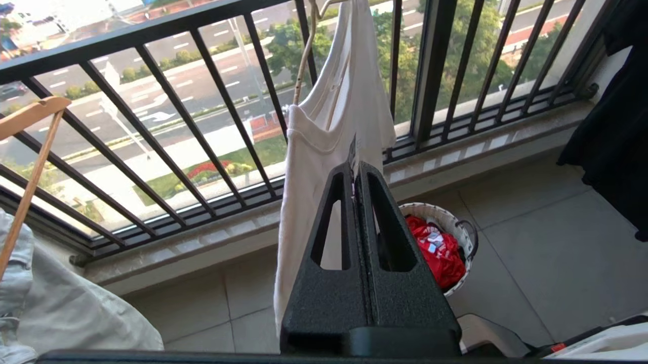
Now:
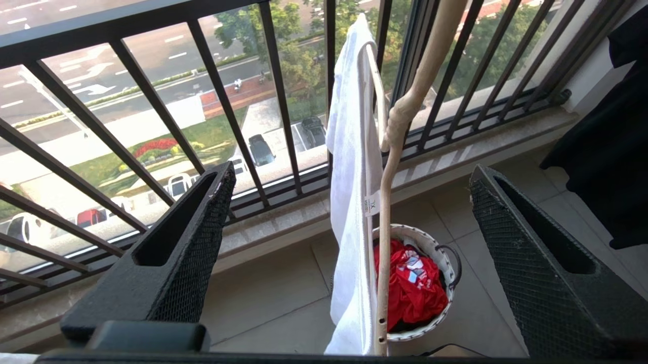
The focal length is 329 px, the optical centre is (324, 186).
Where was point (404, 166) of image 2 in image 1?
[431, 155]
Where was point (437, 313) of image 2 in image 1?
[455, 281]
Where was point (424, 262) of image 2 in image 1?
[445, 237]
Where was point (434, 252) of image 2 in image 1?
[454, 228]
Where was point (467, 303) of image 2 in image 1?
[492, 288]
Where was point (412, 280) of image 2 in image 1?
[431, 250]
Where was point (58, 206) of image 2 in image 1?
[141, 174]
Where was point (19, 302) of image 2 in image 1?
[106, 256]
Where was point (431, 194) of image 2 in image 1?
[458, 187]
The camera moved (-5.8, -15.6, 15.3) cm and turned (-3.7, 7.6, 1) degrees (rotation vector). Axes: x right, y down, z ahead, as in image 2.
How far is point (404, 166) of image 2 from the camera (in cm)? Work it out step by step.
Same point in image 1: (431, 155)
Lens distortion: small
Corrected for the turn = (431, 155) rotated by (3.7, -7.6, -1) degrees = (384, 133)
Disparity in y = 133 - 166 = -33 px
Pixels from centre = 133 - 186 = -53 px
Depth = (focal length * move down - pixels from centre * move ahead) / disparity = (329 * (-15.6) - (-53) * 15.3) / (-33) = (-5132.4 - (-810.9)) / (-33) = -4321.5 / (-33) = 131.0 cm
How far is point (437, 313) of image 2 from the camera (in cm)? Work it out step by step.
Same point in image 1: (455, 281)
Lens distortion: small
Corrected for the turn = (455, 281) rotated by (3.7, -7.6, -1) degrees = (406, 253)
Disparity in y = 253 - 313 = -60 px
Pixels from centre = 253 - 186 = 67 px
Depth = (focal length * move down - pixels from centre * move ahead) / disparity = (329 * (-15.6) - 67 * 15.3) / (-60) = (-5132.4 - 1025.1) / (-60) = -6157.5 / (-60) = 102.6 cm
